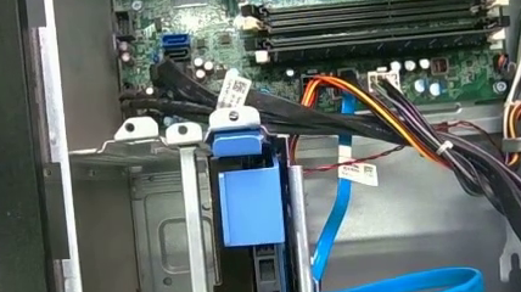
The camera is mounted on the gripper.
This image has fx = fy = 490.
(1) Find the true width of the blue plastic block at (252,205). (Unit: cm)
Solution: 2.1 cm.
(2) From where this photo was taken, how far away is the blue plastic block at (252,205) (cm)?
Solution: 16.8 cm.
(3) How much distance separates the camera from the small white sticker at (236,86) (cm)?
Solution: 23.4 cm.
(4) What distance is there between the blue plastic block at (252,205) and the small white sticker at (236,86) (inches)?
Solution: 3.4 in.
